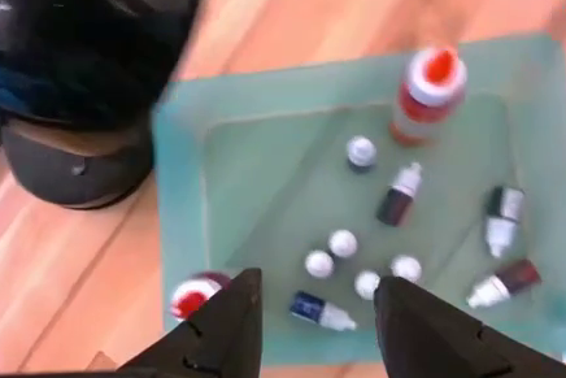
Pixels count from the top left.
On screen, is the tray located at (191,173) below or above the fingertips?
above
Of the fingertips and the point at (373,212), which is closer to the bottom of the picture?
the fingertips
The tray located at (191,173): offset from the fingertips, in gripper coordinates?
8.6 cm to the left, then 2.7 cm down, then 23.2 cm forward
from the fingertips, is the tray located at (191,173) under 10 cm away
no
